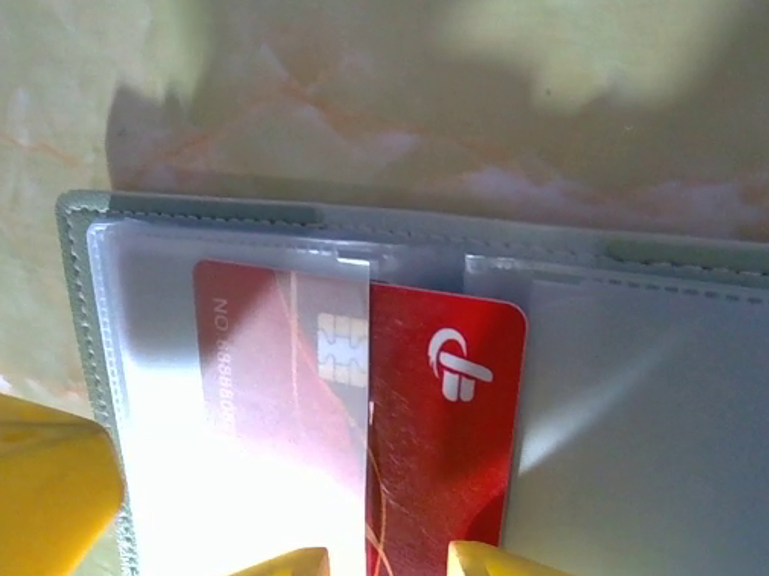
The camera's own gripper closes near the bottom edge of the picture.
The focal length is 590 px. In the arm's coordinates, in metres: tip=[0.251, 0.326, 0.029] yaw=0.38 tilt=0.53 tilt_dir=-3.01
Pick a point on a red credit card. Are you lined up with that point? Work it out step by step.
Red credit card: pixel (450, 417)
Spot straight below the gripper: (408, 549)
Offset right in the image ≈ 0.007 m
Offset up in the image ≈ 0.025 m
Image right, in the arm's axes = (cos(yaw), sin(yaw)) = (cos(0.38), sin(0.38)) = (0.929, 0.371)
Image up, in the arm's axes = (-sin(yaw), cos(yaw)) = (-0.371, 0.929)
Move = offset right * image right + offset up * image up = 0.007 * (0.929, 0.371) + 0.025 * (-0.371, 0.929) = (-0.003, 0.026) m
Goal = tip + move = (0.251, 0.326) + (-0.003, 0.026) = (0.248, 0.352) m
Length of the move = sqrt((-0.003)^2 + 0.026^2) = 0.026 m
Lined up (within 0.02 m)? 0.026 >= 0.02, so no
